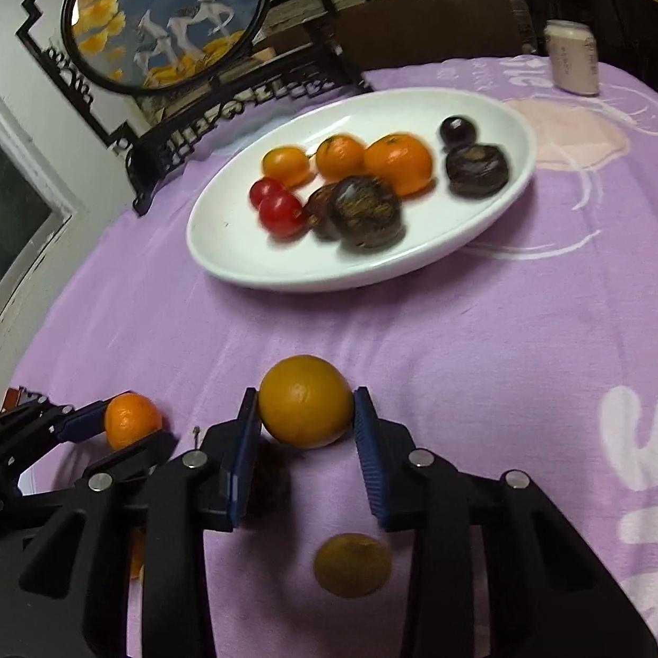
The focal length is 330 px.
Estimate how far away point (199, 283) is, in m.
0.236
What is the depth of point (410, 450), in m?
0.085
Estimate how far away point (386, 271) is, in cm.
13.3
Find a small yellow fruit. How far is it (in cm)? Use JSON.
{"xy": [352, 565], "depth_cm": 7.9}
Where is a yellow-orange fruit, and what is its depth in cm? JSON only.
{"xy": [306, 401], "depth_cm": 10.9}
